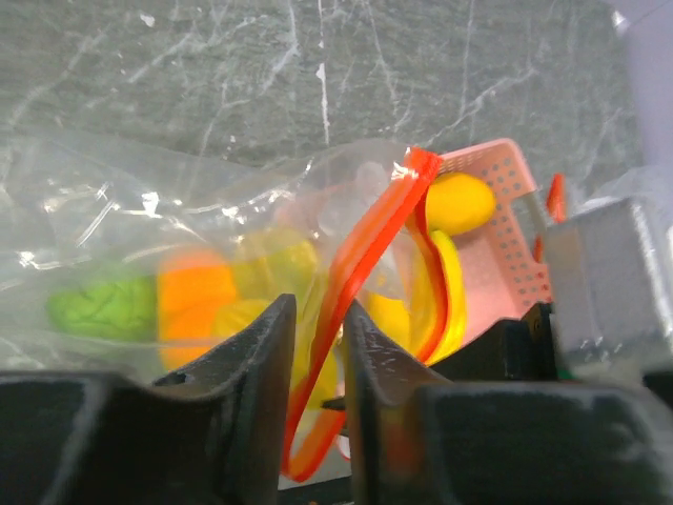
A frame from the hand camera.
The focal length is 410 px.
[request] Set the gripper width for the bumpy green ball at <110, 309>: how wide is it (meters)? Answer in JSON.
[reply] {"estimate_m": 0.052}
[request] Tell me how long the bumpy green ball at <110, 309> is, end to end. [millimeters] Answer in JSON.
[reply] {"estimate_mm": 85}
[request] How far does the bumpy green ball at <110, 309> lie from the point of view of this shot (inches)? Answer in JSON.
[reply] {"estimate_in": 11.9}
